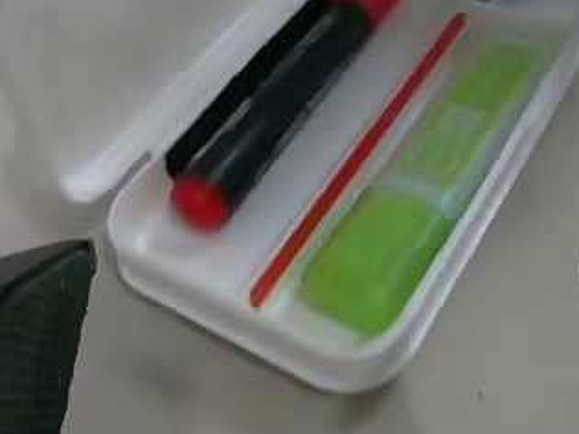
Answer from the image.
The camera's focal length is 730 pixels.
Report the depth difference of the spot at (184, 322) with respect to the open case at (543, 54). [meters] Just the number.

-0.039

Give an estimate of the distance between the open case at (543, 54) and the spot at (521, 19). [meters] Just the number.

0.018

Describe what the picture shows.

An open white plastic case on a pale surface holds a black marker-like cylinder with red ends, a thin red strip and a bright green object, with a dark gripper finger at the left edge.

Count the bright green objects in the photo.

One

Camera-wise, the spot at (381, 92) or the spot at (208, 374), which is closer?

spot at (208, 374)

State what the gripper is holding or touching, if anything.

The gripper doesn't appear to be holding or touching anything.

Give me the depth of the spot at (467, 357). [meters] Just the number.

0.168

